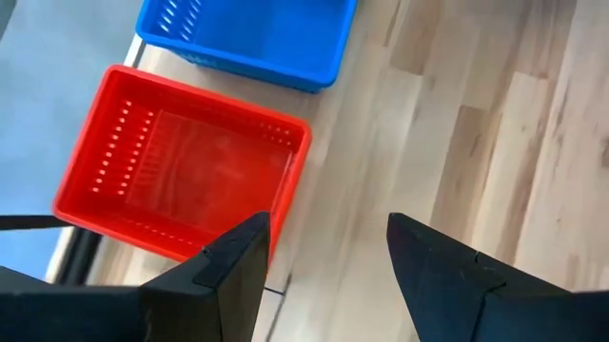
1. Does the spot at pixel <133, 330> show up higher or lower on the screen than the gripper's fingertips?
lower
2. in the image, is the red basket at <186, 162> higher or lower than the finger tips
higher
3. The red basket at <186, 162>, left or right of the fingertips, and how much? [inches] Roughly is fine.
5 in left
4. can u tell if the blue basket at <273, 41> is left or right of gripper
left
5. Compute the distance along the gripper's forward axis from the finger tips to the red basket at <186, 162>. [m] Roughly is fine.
around 0.18 m
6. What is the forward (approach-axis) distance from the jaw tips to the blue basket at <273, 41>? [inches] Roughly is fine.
around 10 in
